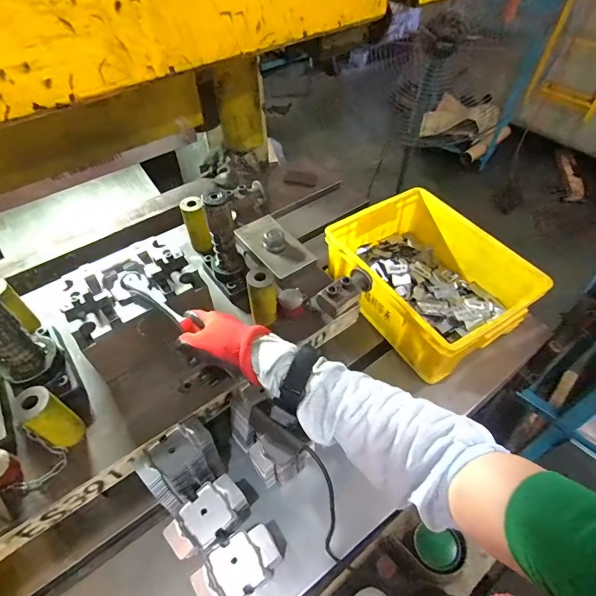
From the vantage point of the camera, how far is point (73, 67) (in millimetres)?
125

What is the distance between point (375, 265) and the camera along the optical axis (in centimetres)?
81.4

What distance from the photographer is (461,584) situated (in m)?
0.579

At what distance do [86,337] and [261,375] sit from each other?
0.263 meters

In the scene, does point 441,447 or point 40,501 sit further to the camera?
point 40,501

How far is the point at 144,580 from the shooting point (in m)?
0.531

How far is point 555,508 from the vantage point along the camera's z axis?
27.1 centimetres

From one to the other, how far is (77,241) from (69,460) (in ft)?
1.712

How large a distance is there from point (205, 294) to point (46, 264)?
473mm

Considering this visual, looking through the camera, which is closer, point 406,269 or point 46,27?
point 46,27

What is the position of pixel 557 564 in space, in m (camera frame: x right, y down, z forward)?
(0.172, 0.176, 0.257)

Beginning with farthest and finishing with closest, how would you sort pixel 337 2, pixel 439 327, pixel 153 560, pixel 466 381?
pixel 466 381, pixel 439 327, pixel 153 560, pixel 337 2

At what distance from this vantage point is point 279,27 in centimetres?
15.8

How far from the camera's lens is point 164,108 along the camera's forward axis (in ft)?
1.067

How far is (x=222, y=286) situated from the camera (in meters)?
0.644

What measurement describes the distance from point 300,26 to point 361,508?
597 mm

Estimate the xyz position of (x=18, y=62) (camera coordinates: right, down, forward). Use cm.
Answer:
(-8.3, -7.0, 11.6)

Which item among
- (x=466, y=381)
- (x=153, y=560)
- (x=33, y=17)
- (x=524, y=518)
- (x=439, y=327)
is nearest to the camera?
(x=33, y=17)

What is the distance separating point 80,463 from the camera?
19.11 inches

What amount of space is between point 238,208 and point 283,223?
0.258 metres

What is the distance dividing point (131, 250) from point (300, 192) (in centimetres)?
63.5

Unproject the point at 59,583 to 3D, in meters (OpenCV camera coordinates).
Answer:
(-0.330, 0.396, 0.536)

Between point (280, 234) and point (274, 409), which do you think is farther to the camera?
point (280, 234)
